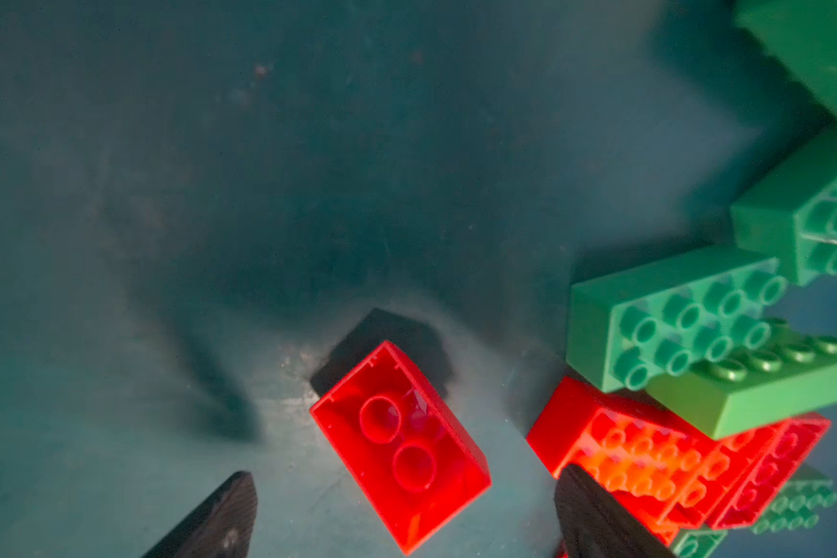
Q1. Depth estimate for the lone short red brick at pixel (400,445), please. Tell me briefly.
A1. Estimated at 0.094 m.

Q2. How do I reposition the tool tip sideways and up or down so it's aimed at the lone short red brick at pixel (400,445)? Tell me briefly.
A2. Roughly 0.000 m right and 0.008 m up.

